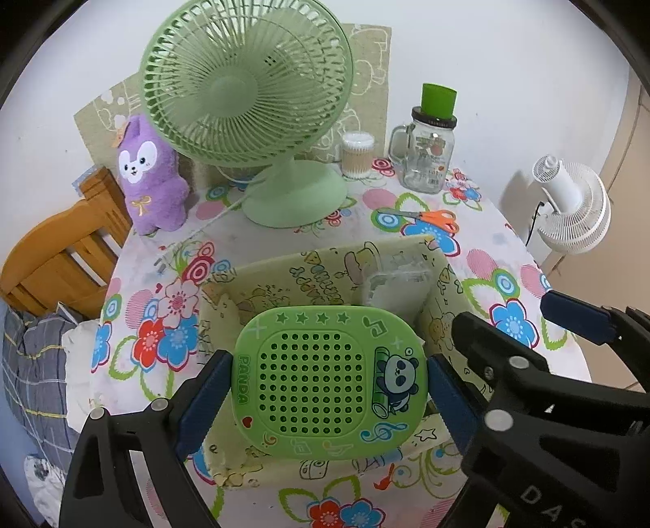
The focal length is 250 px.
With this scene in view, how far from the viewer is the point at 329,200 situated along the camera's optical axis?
0.368 metres

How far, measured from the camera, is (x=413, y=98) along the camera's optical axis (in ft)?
1.199

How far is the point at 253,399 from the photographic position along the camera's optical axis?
0.100m

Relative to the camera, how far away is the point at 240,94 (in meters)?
0.156

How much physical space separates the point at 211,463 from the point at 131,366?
22.7cm

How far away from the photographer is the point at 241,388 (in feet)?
0.335

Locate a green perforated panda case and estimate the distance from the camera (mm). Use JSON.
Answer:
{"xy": [325, 381], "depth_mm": 105}

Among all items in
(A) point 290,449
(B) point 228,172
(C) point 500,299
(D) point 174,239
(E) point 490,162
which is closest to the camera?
(A) point 290,449

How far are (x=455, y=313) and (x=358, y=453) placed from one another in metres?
0.128

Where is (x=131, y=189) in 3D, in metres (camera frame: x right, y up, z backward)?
(-0.324, 0.155, -0.294)

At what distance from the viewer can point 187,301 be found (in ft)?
0.947

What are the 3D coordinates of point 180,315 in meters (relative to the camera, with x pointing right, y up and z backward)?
(-0.189, -0.041, -0.278)

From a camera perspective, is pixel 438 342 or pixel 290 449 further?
pixel 438 342

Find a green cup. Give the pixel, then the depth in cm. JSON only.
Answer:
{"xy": [438, 101], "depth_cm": 25.8}

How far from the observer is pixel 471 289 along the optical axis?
279mm

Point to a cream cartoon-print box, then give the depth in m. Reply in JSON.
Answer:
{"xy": [325, 260], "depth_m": 0.196}

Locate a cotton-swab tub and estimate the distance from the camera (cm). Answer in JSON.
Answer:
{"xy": [357, 154], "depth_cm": 37.6}

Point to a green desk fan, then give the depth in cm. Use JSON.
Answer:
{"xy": [243, 81], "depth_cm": 14.6}

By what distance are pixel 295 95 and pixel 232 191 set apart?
11.48 inches

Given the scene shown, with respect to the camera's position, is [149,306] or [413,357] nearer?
[413,357]

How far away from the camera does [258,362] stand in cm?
10.7

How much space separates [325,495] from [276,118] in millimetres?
348

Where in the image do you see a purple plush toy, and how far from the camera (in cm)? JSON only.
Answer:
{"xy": [150, 178], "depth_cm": 29.4}
